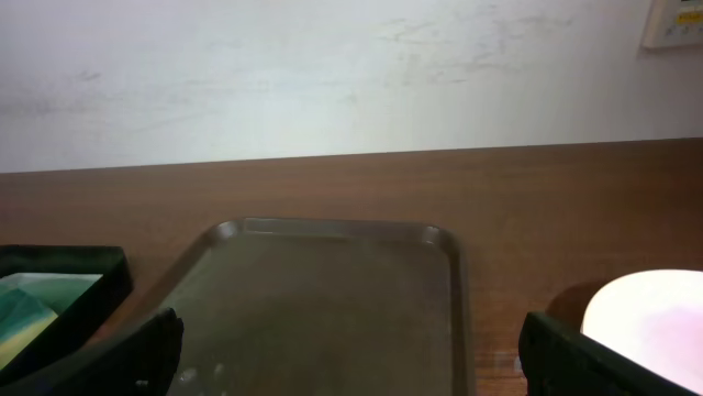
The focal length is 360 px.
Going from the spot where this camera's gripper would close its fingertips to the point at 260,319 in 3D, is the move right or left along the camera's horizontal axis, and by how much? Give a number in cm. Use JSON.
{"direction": "left", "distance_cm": 7.9}

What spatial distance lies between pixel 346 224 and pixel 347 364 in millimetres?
182

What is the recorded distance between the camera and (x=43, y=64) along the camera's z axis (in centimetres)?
61.6

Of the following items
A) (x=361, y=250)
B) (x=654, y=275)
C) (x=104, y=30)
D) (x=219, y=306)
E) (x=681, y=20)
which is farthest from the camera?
(x=104, y=30)

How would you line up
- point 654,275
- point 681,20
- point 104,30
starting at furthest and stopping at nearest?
1. point 104,30
2. point 681,20
3. point 654,275

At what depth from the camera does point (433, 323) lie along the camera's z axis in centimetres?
30.0

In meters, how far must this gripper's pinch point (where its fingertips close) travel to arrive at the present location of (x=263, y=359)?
0.225

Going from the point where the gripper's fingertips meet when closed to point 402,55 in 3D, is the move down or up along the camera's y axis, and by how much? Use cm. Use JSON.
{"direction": "up", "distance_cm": 25.3}

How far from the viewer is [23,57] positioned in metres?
0.615

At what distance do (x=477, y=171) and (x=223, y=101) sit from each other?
0.436 meters

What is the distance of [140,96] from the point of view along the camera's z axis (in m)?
0.626

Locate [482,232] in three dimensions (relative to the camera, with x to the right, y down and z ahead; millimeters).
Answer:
(152, 41, 402)

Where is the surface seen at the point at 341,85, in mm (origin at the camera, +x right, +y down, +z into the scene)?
(-12, -182, 581)

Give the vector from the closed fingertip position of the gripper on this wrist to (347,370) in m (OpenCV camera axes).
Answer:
(0.000, 0.097, 0.175)

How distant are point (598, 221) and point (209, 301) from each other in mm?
429

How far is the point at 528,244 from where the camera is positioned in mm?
377

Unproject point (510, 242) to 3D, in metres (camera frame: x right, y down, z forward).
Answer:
(0.174, 0.049, 0.382)

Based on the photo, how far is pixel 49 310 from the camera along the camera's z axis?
0.329m

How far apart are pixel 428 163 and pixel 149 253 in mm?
417

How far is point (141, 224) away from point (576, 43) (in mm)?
675

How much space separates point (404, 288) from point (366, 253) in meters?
0.067

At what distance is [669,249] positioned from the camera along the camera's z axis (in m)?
0.350

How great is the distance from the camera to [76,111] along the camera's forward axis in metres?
0.654

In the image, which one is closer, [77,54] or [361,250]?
[361,250]

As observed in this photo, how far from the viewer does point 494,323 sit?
0.293 metres

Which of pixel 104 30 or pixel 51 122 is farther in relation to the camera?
pixel 51 122

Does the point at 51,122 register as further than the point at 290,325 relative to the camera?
Yes
